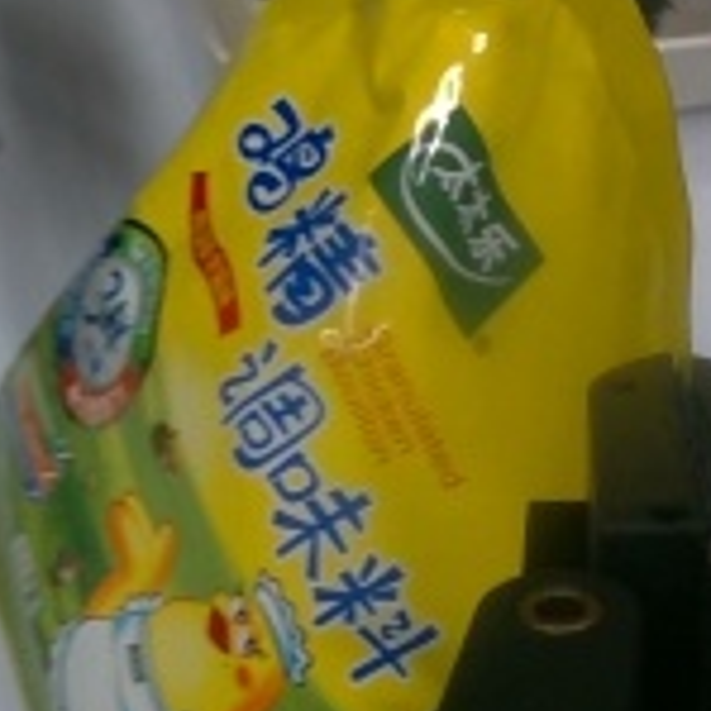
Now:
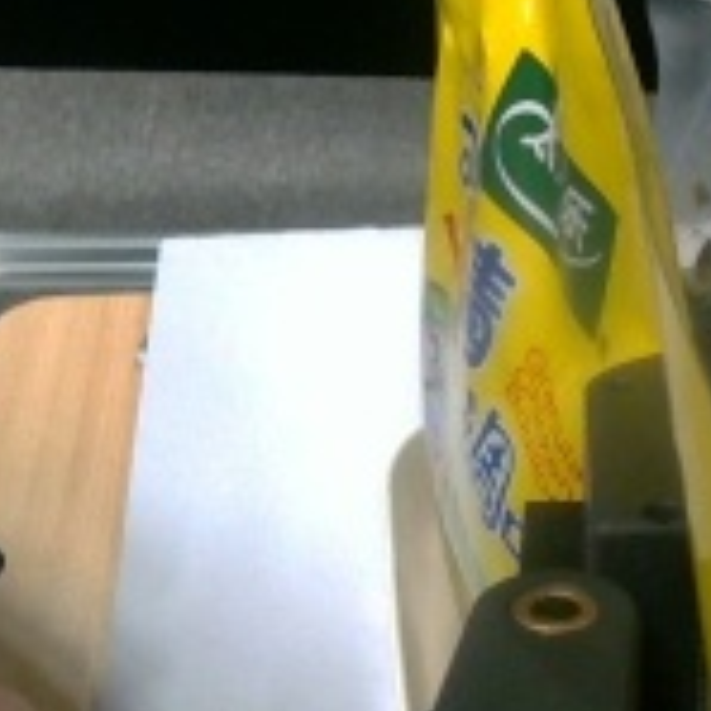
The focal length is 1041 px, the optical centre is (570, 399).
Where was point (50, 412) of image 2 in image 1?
out of view
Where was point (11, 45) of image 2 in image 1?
out of view
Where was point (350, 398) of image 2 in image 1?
out of view
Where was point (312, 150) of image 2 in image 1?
out of view
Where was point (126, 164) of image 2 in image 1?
out of view
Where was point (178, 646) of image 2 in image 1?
out of view
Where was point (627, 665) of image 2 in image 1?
on the gripper
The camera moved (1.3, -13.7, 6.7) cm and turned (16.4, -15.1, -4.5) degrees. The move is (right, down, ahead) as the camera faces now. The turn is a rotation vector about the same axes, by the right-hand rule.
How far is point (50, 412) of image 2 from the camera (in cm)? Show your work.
In image 1: out of view, so can't triangulate
Depth by eye ≈ 39.3 cm
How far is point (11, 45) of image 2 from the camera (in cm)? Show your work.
In image 1: out of view, so can't triangulate
Depth by eye ≈ 125.7 cm
